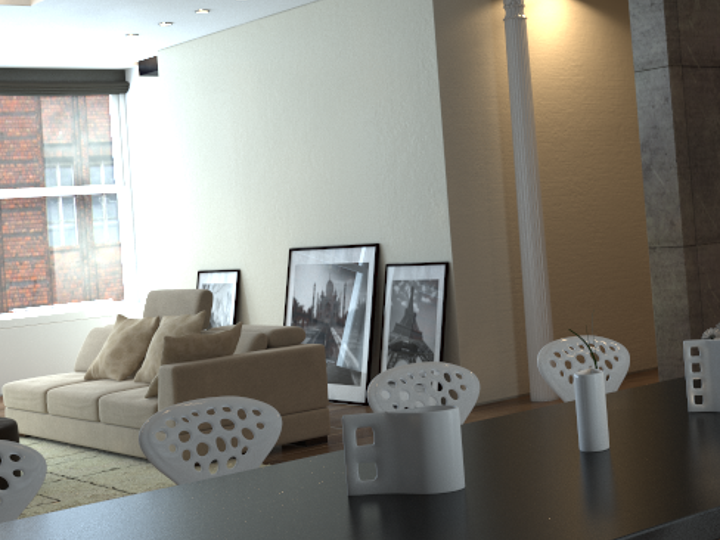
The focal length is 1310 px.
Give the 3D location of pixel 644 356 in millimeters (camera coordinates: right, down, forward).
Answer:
(2157, 661, 9862)

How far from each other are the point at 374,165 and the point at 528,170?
1.24 metres

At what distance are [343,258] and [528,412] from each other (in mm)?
6213

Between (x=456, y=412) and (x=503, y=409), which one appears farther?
(x=503, y=409)

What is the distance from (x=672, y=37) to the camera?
7.10 meters

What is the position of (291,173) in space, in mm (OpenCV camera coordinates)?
(-533, -761, 10356)

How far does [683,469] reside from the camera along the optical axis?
8.79ft

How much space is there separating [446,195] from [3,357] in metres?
5.24

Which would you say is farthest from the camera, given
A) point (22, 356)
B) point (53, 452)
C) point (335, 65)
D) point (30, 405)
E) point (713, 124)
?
point (22, 356)

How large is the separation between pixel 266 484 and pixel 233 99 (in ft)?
27.2

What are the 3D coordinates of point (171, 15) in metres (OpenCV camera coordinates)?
(-1.44, -1.96, 10.16)

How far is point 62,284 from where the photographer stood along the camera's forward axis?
12.9 m

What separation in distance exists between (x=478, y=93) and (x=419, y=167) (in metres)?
0.65

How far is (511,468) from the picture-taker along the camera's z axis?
113 inches

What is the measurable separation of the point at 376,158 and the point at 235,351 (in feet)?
6.88

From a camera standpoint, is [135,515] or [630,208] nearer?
[135,515]

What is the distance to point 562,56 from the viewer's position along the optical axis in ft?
31.0

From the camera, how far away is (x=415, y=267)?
9.12m

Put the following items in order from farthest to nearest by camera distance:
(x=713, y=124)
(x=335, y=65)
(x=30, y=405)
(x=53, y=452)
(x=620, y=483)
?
(x=335, y=65)
(x=30, y=405)
(x=53, y=452)
(x=713, y=124)
(x=620, y=483)

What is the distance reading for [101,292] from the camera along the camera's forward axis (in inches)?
517

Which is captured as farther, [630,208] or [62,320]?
[62,320]

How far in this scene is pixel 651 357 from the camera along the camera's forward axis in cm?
991

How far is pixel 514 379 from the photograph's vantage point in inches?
358
